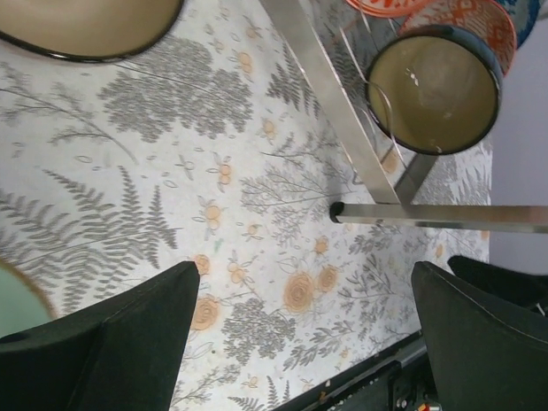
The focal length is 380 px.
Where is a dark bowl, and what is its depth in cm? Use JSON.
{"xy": [434, 133], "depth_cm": 38.0}
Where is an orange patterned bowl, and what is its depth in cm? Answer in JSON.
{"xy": [491, 26], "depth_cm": 35.3}
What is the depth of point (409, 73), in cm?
35.4
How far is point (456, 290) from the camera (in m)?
0.11
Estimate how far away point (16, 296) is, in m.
0.18
